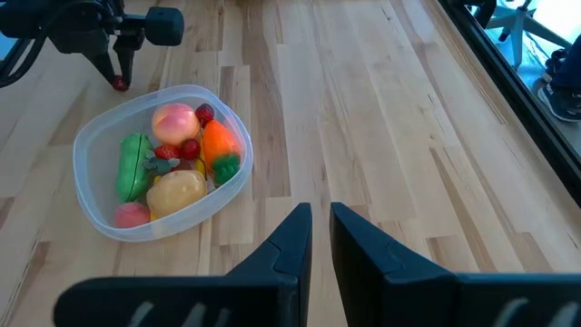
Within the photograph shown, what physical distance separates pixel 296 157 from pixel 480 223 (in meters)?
0.216

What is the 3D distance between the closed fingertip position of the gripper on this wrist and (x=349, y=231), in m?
0.029

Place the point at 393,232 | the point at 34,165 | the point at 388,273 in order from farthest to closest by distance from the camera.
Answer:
1. the point at 34,165
2. the point at 393,232
3. the point at 388,273

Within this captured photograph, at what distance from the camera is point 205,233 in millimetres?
306

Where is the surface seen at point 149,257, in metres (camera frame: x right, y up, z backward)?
(-0.144, -0.092, -0.292)

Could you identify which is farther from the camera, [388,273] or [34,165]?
[34,165]

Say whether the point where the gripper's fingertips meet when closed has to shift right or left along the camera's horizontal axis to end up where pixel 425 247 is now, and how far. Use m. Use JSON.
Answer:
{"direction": "right", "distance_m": 0.124}

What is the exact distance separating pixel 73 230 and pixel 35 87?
0.261 meters

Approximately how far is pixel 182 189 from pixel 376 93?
0.296 metres

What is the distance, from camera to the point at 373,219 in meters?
0.317

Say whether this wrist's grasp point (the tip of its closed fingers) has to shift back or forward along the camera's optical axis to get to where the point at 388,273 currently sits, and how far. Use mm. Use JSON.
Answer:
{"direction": "back", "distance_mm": 51}

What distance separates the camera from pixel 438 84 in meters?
0.439

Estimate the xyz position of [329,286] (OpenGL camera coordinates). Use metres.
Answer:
(0.034, -0.115, -0.278)

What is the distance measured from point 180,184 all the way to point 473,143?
14.04 inches

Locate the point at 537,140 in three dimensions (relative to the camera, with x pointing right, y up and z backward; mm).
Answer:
(316, 32, -377)

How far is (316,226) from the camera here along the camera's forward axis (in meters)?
0.311

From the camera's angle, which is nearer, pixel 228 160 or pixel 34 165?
pixel 228 160

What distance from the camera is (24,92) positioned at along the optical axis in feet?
1.379

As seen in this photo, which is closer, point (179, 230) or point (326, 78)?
point (179, 230)

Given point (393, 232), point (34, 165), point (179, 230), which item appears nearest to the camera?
point (179, 230)

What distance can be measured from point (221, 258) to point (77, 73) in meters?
0.380

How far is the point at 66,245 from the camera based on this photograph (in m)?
0.297

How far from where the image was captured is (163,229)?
10.62 inches

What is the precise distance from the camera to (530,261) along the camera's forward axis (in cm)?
29.4

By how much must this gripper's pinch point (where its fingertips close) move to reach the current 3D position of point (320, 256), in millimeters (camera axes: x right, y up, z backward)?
(16, -73, -184)

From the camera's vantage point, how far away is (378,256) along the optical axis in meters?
0.066

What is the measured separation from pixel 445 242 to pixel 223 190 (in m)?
0.233
